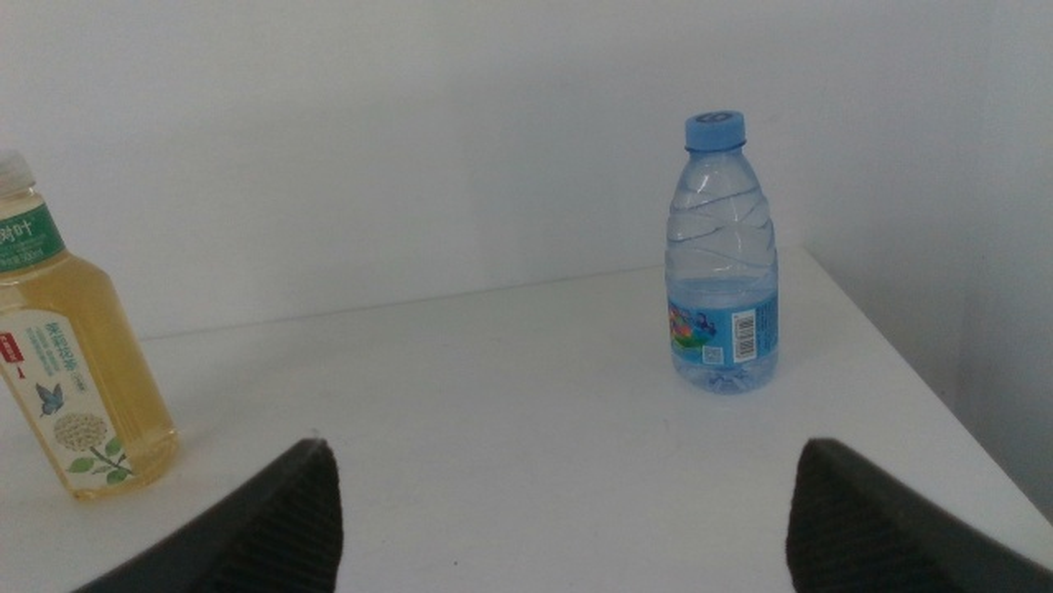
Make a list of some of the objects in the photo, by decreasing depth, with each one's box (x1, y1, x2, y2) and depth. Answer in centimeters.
yellow tea bottle: [0, 152, 178, 499]; 42.1 cm
blue plastic water bottle: [665, 110, 778, 394]; 41.4 cm

